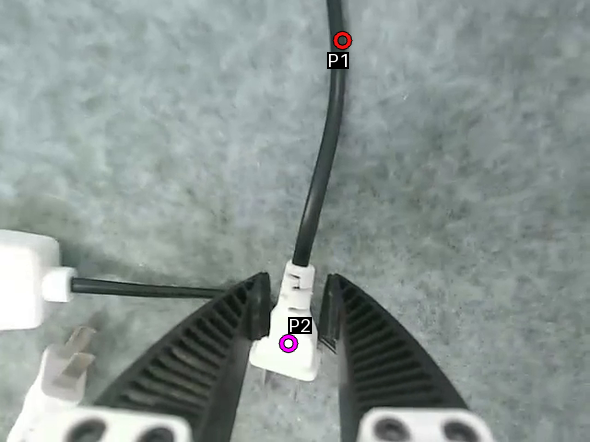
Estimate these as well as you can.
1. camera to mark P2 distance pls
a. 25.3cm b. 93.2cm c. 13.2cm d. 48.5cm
c
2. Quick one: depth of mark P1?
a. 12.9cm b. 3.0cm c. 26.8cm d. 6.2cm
a
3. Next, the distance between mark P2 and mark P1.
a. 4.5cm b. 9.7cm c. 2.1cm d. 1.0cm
b
